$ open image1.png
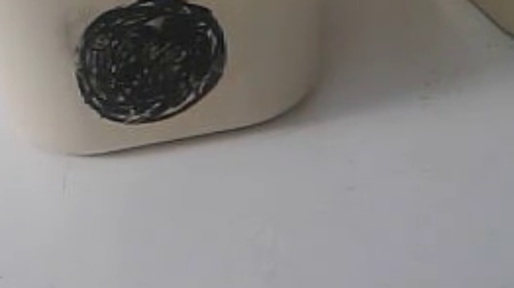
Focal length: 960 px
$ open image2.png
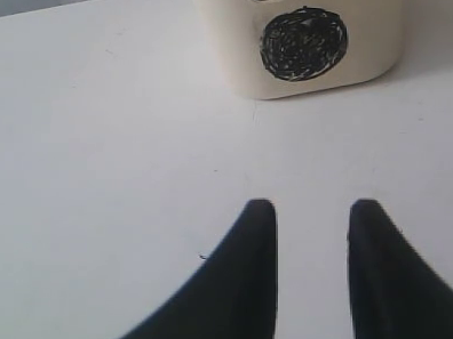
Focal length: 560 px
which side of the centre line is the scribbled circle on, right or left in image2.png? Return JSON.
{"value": "right"}
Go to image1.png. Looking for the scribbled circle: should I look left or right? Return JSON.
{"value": "left"}
